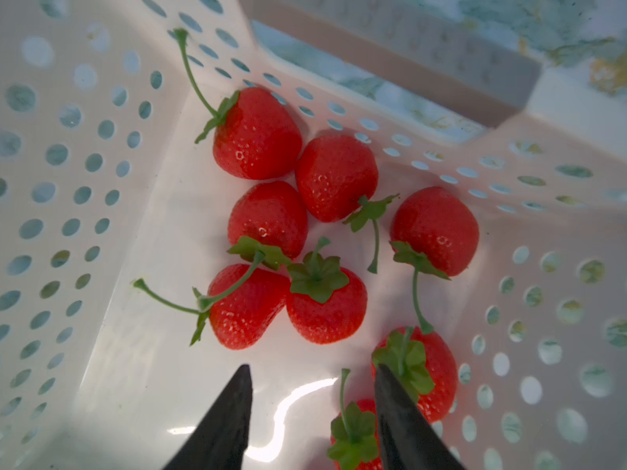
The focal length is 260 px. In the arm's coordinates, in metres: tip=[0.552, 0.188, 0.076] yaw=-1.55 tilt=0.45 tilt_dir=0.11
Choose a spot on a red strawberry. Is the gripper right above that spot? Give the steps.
Red strawberry: pixel (326, 300)
Where the gripper would land: (309, 347)
Error right in the picture ≈ 0.007 m
Error up in the picture ≈ 0.022 m
Picture right, in the arm's axes = (cos(yaw), sin(yaw)) = (cos(-1.55), sin(-1.55)) = (0.021, -1.000)
Picture up, in the arm's axes = (-sin(yaw), cos(yaw)) = (1.000, 0.021)
Move = error right * picture right + error up * picture up = 0.007 * (0.021, -1.000) + 0.022 * (1.000, 0.021) = (0.022, -0.007) m
Target = tip + move = (0.552, 0.188) + (0.022, -0.007) = (0.574, 0.181) m
Length of the move = sqrt(0.022^2 + (-0.007)^2) = 0.023 m
Lined up (within 0.02 m)? 0.023 >= 0.02, so no
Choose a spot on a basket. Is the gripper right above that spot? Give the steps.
Basket: pixel (73, 196)
Where the gripper would land: (309, 347)
Error right in the picture ≈ -0.102 m
Error up in the picture ≈ 0.063 m
Picture right, in the arm's axes = (cos(yaw), sin(yaw)) = (cos(-1.55), sin(-1.55)) = (0.021, -1.000)
Picture up, in the arm's axes = (-sin(yaw), cos(yaw)) = (1.000, 0.021)
Move = error right * picture right + error up * picture up = -0.102 * (0.021, -1.000) + 0.063 * (1.000, 0.021) = (0.061, 0.103) m
Target = tip + move = (0.552, 0.188) + (0.061, 0.103) = (0.613, 0.291) m
Length of the move = sqrt(0.061^2 + 0.103^2) = 0.120 m
Lined up (within 0.02 m)? 0.120 >= 0.02, so no
